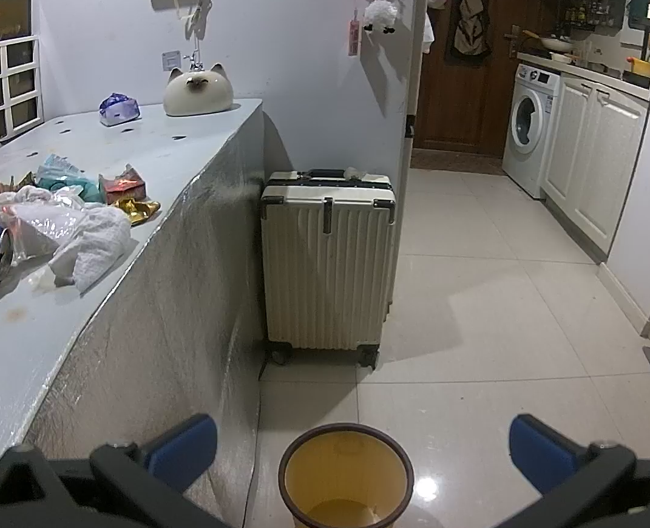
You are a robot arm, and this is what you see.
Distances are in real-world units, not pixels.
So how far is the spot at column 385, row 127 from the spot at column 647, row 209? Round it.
Approx. 1.2 m.
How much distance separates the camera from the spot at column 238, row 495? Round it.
Approx. 0.9 m.
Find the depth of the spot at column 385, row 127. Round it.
Approx. 1.2 m.
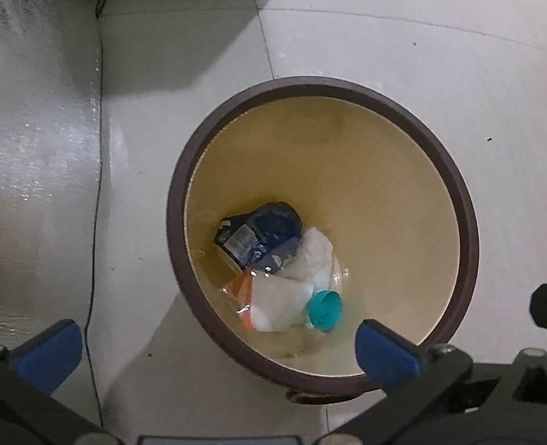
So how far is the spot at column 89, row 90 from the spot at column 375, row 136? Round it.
Approx. 0.4 m.
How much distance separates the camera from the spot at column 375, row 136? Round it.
Approx. 0.4 m.
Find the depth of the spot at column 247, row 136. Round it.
Approx. 0.4 m.
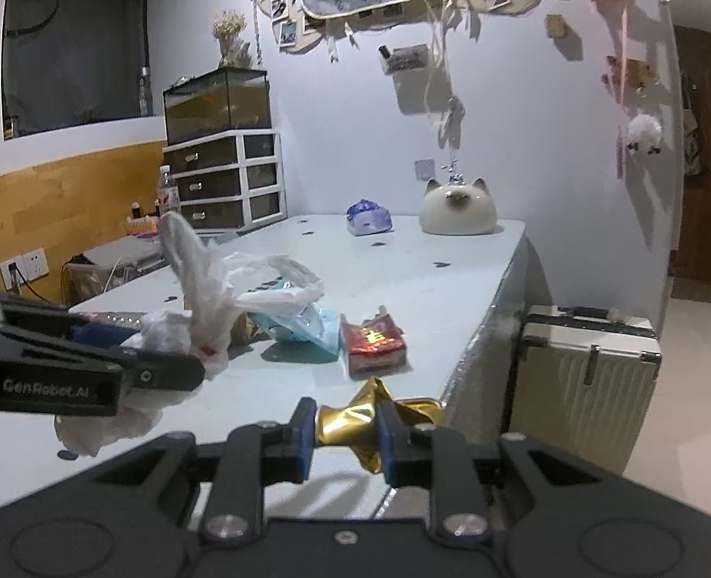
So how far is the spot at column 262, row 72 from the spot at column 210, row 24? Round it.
Approx. 0.4 m.
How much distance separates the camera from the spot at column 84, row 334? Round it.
Approx. 0.2 m.
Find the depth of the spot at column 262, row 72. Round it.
Approx. 1.1 m.
